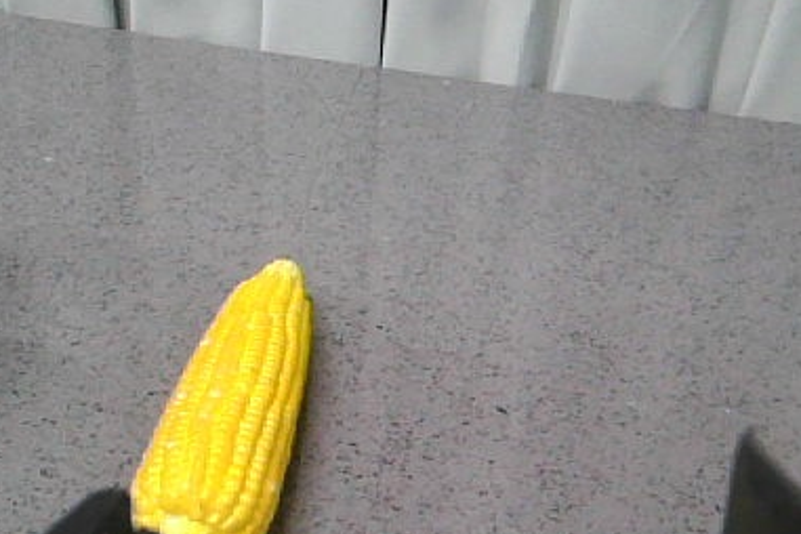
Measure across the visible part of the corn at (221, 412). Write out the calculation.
Real size ≈ 5.1 cm
Edges: (174, 391), (294, 446)
Size in pixels = √((294 - 174)² + (446 - 391)²) = 132 px
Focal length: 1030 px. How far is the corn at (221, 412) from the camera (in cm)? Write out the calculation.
Distance = focal length × real size / size in pixels = 1030 × 5.1 / 132 = 39.8 cm
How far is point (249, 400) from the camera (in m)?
0.397
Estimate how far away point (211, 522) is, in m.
0.357
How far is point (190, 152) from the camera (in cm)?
64.2
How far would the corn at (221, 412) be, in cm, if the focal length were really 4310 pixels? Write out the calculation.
Distance = focal length × real size / size in pixels = 4310 × 5.1 / 132 = 166.5 cm
